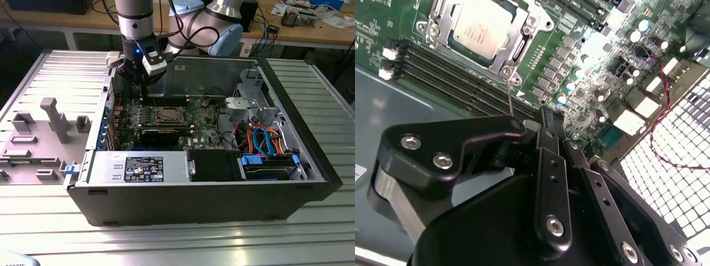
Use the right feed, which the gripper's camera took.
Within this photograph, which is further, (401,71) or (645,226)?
(401,71)

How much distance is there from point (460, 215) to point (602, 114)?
0.179 meters

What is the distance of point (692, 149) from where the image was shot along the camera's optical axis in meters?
0.142

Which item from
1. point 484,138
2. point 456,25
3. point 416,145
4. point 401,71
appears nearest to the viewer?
point 416,145

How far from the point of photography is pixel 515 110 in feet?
0.726

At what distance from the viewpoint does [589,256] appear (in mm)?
67

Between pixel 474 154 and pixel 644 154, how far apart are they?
0.476 ft

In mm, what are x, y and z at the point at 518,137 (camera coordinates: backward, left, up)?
(-107, 7, -3)

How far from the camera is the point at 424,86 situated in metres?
0.214

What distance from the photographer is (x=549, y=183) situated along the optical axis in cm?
8.0

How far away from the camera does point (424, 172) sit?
65mm

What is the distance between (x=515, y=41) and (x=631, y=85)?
0.113m

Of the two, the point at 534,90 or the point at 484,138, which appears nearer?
the point at 484,138

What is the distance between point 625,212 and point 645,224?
0.033 ft

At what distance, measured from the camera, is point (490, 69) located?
197 mm

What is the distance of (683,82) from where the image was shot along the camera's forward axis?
174mm

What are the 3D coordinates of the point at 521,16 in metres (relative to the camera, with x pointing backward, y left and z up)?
(-0.173, 0.008, 0.092)

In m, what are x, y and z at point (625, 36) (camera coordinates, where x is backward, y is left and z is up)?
(-0.182, -0.078, 0.080)

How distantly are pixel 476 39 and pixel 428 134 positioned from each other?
0.131 metres

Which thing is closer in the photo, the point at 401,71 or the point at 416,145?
the point at 416,145

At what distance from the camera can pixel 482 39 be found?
0.183 m

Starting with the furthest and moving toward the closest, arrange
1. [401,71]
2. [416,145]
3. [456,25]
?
[401,71], [456,25], [416,145]

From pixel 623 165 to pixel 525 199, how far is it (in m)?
0.144
